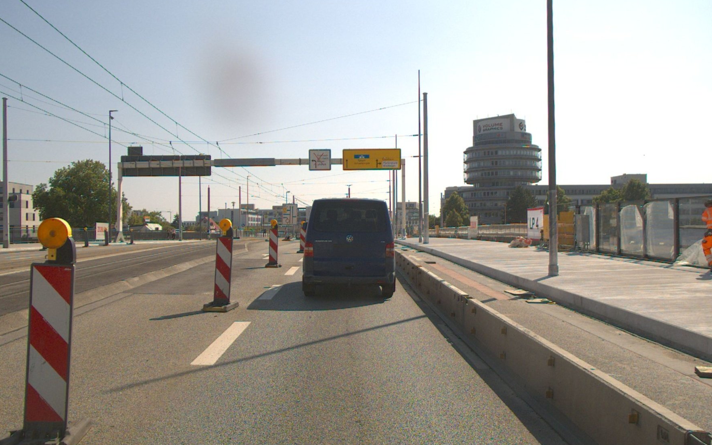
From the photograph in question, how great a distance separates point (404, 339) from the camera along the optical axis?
8540mm

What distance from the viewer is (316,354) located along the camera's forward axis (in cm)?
750

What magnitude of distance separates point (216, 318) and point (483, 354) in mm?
4580

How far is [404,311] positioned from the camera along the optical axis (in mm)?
11111

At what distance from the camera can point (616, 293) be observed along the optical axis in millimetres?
12152

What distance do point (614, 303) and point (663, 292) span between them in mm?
1792

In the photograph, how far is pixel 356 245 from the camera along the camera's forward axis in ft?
40.5

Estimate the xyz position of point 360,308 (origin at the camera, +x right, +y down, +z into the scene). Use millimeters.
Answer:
(70, 1439, 11429)

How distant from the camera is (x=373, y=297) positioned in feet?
43.0

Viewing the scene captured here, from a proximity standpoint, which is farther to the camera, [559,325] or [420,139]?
[420,139]

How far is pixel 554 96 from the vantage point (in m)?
16.4

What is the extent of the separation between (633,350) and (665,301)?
138 inches

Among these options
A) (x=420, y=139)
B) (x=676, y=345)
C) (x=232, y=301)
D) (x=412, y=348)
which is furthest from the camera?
(x=420, y=139)

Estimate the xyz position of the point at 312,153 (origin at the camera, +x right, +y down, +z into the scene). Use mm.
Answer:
(-4333, -6565, 64931)

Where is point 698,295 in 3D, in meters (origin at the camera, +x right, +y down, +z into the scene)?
(5.99, 1.22, 11.44)

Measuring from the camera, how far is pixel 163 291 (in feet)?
44.1

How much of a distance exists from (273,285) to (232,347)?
24.6 ft

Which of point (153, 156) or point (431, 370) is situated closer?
point (431, 370)

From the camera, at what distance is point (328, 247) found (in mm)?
12333

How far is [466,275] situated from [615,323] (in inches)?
368

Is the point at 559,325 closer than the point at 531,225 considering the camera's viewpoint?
Yes

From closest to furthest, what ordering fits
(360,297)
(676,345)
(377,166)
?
(676,345)
(360,297)
(377,166)

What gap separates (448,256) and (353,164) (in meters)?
37.5
